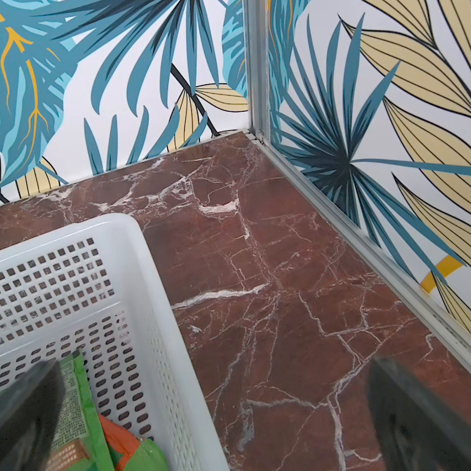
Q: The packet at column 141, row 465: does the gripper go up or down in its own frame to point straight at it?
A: It's down.
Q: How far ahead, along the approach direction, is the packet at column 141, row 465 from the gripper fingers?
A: Looks like 0.081 metres.
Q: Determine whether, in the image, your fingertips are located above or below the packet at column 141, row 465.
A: The fingertips appear above the packet at column 141, row 465 in the image.
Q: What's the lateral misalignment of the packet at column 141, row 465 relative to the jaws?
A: Should be 0.060 metres left.
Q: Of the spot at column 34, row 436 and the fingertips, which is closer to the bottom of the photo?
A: The spot at column 34, row 436 is nearer the bottom of the photo than the fingertips.
